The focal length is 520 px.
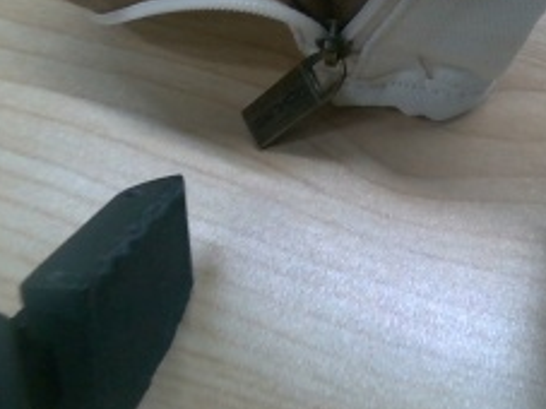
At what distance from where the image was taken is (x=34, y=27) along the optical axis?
0.147m

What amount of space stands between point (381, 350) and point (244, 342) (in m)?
0.027

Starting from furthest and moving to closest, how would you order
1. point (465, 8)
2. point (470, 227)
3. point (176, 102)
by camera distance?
point (176, 102)
point (470, 227)
point (465, 8)

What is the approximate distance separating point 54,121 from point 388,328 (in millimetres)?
92

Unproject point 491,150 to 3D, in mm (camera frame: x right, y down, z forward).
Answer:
(50, -12, 113)

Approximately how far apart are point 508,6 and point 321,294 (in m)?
0.065

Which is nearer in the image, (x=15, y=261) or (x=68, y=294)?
(x=68, y=294)

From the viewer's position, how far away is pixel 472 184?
0.364 ft

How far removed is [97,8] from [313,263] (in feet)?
0.229

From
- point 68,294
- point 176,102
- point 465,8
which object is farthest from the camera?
point 176,102

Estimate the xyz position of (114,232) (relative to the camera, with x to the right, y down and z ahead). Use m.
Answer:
(-0.021, 0.004, 0.076)

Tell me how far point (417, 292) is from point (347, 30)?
0.175 ft

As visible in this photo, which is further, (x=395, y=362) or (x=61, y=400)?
(x=395, y=362)

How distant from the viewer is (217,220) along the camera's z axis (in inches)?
4.56

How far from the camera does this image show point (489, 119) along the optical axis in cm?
11.7

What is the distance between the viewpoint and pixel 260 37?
0.135m

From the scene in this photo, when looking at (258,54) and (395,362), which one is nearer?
(395,362)

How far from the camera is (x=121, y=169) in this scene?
0.125 metres

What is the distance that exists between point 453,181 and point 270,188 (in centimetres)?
4.1

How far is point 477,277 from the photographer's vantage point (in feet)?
0.337

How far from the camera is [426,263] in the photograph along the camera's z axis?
105 mm

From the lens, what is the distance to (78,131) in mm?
131

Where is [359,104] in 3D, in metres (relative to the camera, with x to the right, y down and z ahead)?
(0.020, -0.023, 0.117)
